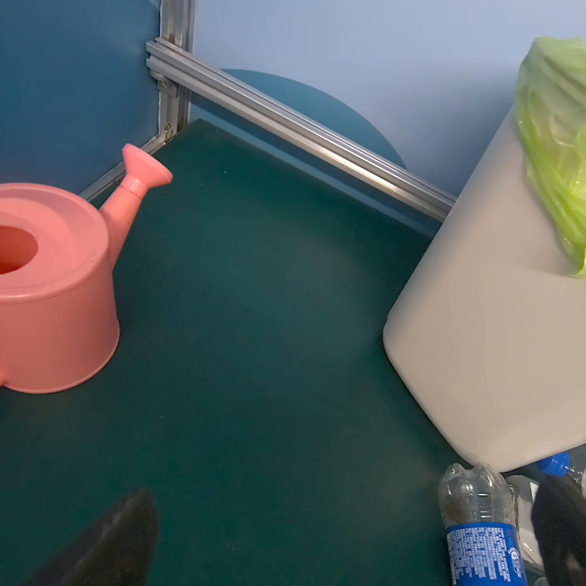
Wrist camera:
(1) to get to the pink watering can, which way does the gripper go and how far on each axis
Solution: left by 20.4 centimetres, up by 0.1 centimetres, forward by 16.7 centimetres
